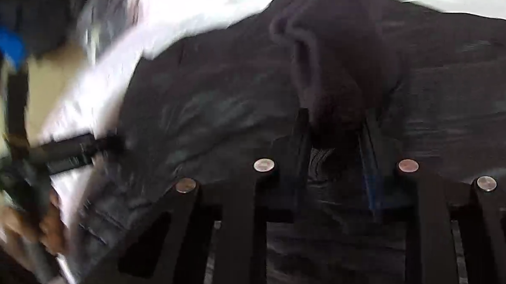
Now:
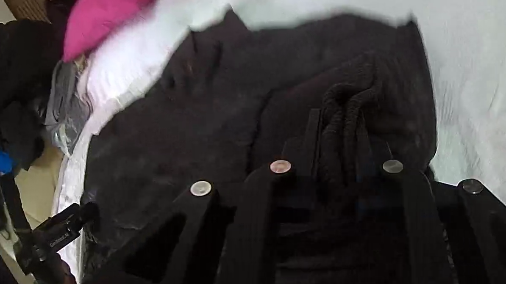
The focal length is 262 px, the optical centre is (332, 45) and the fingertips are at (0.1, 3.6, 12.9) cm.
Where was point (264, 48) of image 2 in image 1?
[417, 23]
